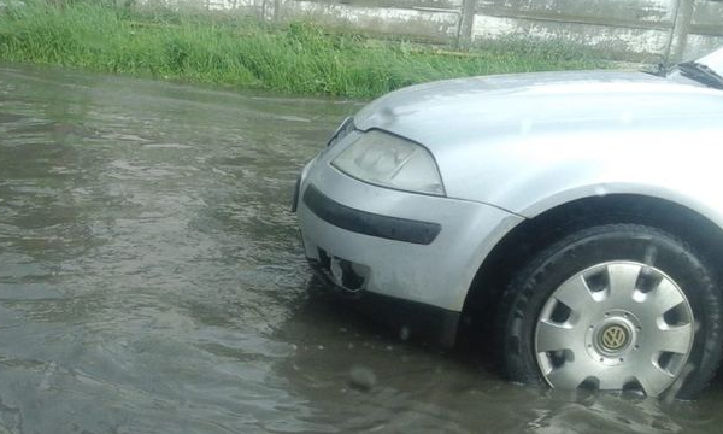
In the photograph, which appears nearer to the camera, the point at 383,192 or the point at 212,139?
the point at 383,192

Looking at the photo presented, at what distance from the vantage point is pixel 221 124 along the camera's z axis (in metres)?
7.99

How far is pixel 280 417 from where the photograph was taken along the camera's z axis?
2.99 m

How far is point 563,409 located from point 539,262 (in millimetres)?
499

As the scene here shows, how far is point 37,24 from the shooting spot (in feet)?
37.4

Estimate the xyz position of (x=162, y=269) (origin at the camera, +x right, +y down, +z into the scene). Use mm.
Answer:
(-891, 234, 4172)

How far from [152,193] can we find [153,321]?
1948mm

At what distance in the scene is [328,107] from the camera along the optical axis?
9781 millimetres

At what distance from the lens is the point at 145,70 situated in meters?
11.0

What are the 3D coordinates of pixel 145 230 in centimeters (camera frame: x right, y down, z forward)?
(-109, 7, 470)

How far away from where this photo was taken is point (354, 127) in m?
3.79

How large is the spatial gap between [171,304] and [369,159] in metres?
1.03

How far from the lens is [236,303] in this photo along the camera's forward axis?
389 cm

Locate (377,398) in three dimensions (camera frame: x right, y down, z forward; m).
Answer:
(0.05, 0.61, 3.18)

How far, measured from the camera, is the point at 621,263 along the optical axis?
3.10m

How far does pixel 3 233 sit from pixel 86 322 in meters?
1.21

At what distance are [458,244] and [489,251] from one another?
0.35ft

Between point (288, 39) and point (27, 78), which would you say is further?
point (288, 39)

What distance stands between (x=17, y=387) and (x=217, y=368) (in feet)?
2.17

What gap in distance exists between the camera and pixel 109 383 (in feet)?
10.1

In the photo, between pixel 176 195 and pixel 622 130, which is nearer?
pixel 622 130

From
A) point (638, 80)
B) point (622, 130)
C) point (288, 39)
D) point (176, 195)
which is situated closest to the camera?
point (622, 130)

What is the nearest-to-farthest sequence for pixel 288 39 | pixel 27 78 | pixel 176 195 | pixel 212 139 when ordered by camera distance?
1. pixel 176 195
2. pixel 212 139
3. pixel 27 78
4. pixel 288 39
